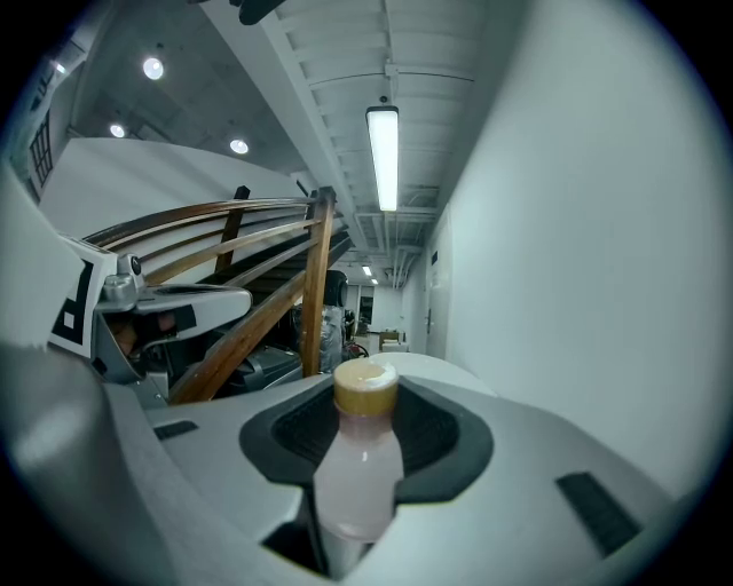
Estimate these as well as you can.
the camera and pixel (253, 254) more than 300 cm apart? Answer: no
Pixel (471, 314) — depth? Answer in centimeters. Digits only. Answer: 94.5
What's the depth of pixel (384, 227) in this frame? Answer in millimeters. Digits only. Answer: 2275
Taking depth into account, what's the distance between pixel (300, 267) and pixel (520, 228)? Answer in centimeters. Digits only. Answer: 154.4
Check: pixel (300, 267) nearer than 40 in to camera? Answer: no
